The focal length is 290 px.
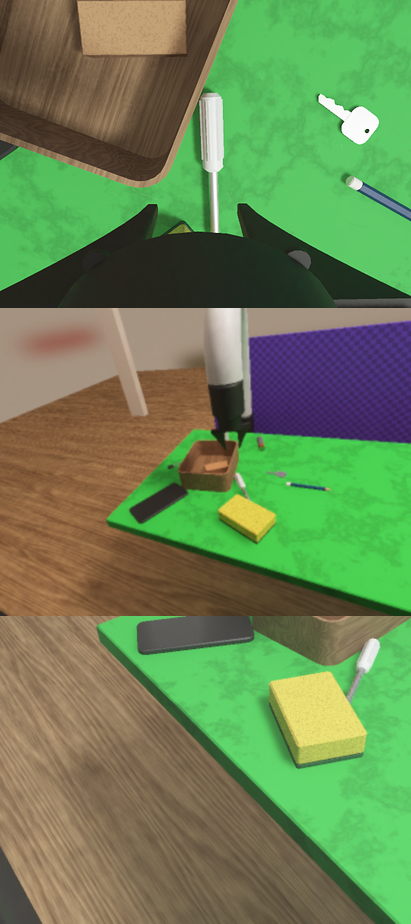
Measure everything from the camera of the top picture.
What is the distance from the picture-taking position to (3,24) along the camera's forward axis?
20.0 centimetres

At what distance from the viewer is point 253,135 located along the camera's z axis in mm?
234

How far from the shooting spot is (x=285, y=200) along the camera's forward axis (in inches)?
9.81

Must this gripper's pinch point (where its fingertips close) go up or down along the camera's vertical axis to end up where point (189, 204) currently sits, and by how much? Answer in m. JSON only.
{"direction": "down", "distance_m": 0.021}

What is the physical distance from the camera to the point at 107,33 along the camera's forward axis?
188 millimetres

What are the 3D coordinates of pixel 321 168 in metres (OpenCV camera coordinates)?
(0.097, 0.012, 0.244)

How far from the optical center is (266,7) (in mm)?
212

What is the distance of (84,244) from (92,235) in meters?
0.011

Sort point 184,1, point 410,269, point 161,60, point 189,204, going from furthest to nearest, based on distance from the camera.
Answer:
point 410,269 → point 189,204 → point 161,60 → point 184,1

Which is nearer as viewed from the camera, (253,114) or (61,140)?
(61,140)

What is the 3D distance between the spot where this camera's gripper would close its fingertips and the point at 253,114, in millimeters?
133

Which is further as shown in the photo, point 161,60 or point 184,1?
point 161,60

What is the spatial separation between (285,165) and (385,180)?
91 millimetres

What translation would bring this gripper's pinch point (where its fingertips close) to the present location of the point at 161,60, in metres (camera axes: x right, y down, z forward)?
(-0.030, -0.092, 0.099)

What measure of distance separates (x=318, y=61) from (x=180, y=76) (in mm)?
108

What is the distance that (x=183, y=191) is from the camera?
0.795ft

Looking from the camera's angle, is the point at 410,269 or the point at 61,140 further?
the point at 410,269

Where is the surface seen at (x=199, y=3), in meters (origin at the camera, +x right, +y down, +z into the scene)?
(-0.004, -0.108, 0.206)

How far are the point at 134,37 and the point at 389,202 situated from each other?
0.242 metres

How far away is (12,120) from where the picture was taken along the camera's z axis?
0.191 metres

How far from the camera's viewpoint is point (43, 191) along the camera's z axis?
23.6 centimetres

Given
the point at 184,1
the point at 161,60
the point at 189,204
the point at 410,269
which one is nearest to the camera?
the point at 184,1

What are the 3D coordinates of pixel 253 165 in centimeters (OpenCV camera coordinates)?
(4.0, 0.9, 24.0)

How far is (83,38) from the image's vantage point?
0.188 metres

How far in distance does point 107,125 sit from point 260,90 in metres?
0.122

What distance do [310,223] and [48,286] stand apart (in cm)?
23.3

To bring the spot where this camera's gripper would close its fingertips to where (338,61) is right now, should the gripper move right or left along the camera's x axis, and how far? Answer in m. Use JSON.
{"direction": "right", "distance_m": 0.106}
